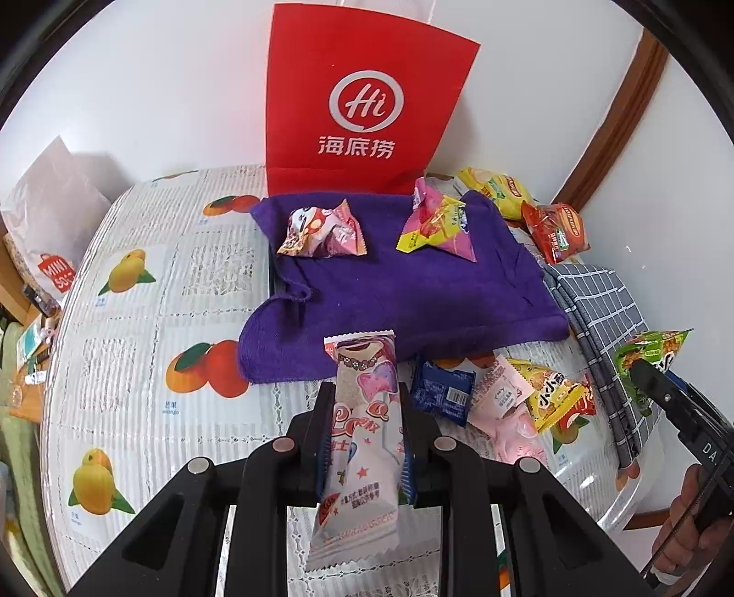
Query: Which is further into the scene, the spot at <435, 318> or the spot at <494, 184>?
Result: The spot at <494, 184>
Query: Which is further into the scene, the spot at <471, 230> or the spot at <249, 285>?
Result: The spot at <471, 230>
Query: Which is further into the scene, the spot at <380, 466> or the spot at <442, 307>?
Result: The spot at <442, 307>
Query: How much distance separates the camera from the spot at <496, 355>? Round it.
Result: 28 centimetres
